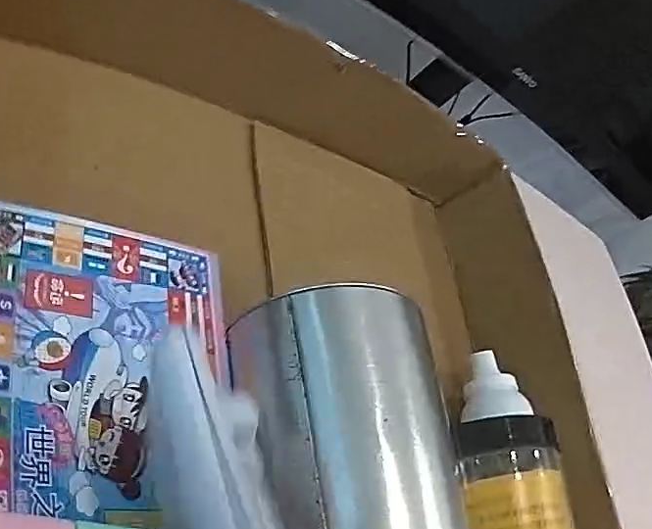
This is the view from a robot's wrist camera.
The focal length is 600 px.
How far is the flat colourful game box at (54,339) from me, looking through this camera, in inches? A rough figure will do. Write numbers in words.
Seven inches.
Pick the farther one: the surface at (526,463) or the open cardboard box at (93,94).
The open cardboard box at (93,94).
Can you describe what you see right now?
I see the inside of a cardboard box holding a colourful game board or box with cartoon characters, a shiny metal cylinder, a bottle with a white nozzle and a blurry pale object in front.
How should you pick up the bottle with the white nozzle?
Grip it gently around its body and keep it upright, so nothing squirts out of the nozzle.
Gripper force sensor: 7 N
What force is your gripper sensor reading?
7 N.
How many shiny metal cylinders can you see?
Just one.
Which has the larger distance to the camera, the surface at (508,126) or the surface at (311,379)?
The surface at (508,126).
how far away is the silver can at (348,447) from the camera in this shot
Measure in inches. A rough figure will do. Write numbers in words.
Seven inches.
